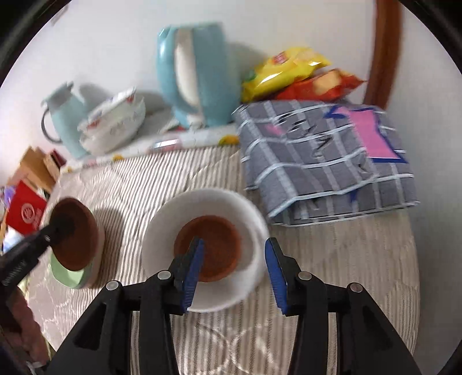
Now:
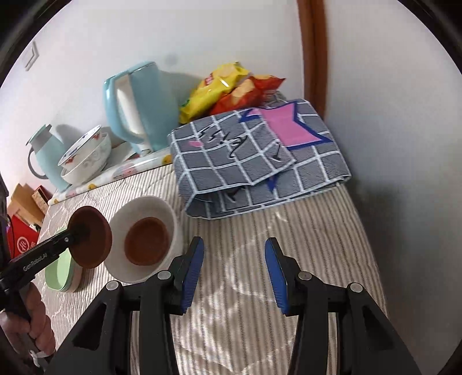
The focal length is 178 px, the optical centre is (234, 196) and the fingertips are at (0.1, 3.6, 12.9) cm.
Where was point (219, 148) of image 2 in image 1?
[300, 142]
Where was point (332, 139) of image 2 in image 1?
[407, 160]
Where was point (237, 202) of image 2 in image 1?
[318, 210]
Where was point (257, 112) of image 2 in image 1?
[343, 111]
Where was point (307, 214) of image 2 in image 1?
[375, 232]
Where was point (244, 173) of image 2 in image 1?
[331, 179]
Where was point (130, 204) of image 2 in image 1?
[188, 194]
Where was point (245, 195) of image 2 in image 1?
[325, 203]
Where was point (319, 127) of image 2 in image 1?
[396, 144]
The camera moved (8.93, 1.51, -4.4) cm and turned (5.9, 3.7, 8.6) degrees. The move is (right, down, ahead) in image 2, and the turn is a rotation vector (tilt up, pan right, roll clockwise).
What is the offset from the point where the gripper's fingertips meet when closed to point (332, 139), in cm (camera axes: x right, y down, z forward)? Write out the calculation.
Same point in image 1: (407, 160)
Lens distortion: too large to triangulate
Estimated depth ≈ 23.8 cm
Right of the camera ≈ 15.3 cm
Down from the camera ≈ -8.9 cm
From the fingertips = (right, down, depth) − fingertips = (15.3, -8.9, 23.8) − (0.1, 3.6, 12.9) = (15.2, -12.5, 10.9) cm
If I closed now, would that point be between the fingertips? no
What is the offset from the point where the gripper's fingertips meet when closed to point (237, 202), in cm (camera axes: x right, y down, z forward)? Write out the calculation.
Same point in image 1: (318, 210)
Lens distortion: too large to triangulate
Estimated depth ≈ 25.1 cm
Right of the camera = (x − centre x) × depth / focal length = (237 − 234) × 25.1 / 178 = 0.4 cm
Down from the camera = (y − centre y) × depth / focal length = (202 − 196) × 25.1 / 178 = 0.8 cm
From the fingertips = (right, down, depth) − fingertips = (0.4, 0.8, 25.1) − (0.1, 3.6, 12.9) = (0.3, -2.8, 12.2) cm
If I closed now, would that point be between the fingertips? no
